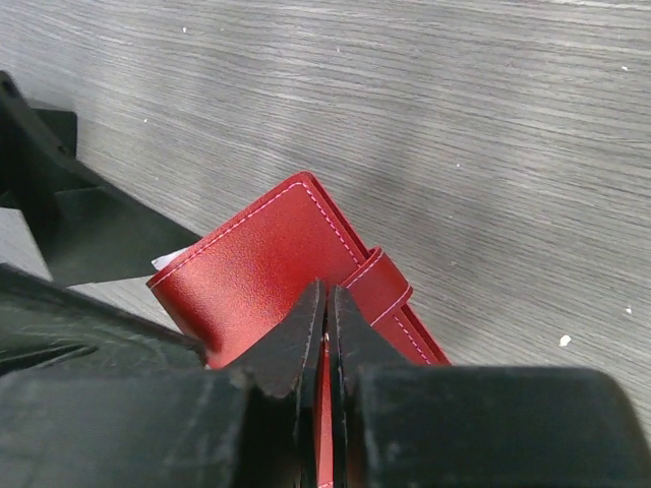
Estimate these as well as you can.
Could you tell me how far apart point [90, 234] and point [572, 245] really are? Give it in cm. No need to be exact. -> 22 centimeters
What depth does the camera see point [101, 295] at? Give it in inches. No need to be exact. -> 15 inches
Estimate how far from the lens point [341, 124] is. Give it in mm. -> 250 millimeters
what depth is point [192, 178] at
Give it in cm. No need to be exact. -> 31 centimeters
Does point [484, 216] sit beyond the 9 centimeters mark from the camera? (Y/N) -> Y
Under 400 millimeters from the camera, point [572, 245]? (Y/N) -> Y
